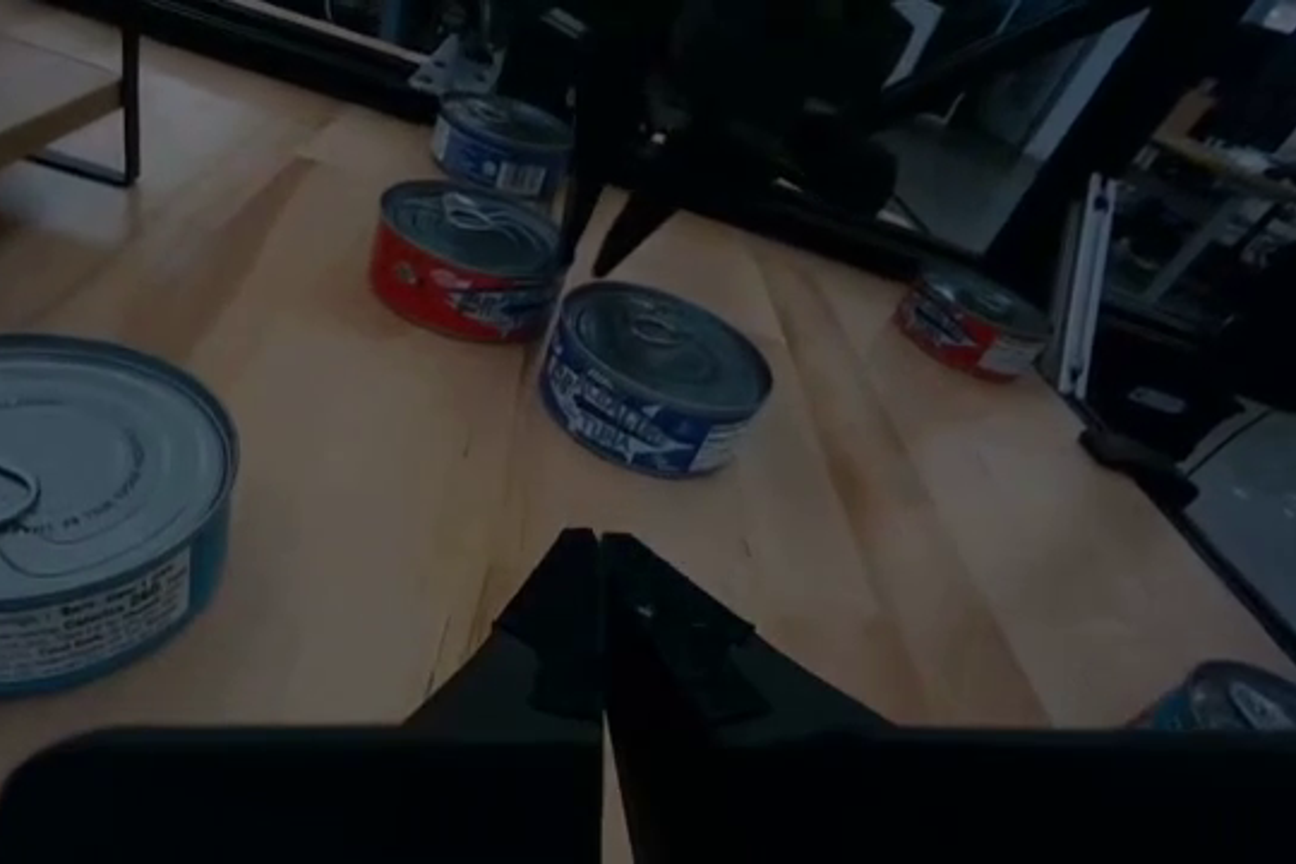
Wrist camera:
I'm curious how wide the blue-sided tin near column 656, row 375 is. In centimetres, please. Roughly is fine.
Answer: 8
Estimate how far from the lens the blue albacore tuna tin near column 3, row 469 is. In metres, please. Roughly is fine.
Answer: 0.16
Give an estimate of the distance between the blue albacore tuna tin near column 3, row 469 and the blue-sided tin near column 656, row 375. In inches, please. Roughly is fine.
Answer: 8
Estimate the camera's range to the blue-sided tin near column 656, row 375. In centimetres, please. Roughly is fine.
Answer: 28
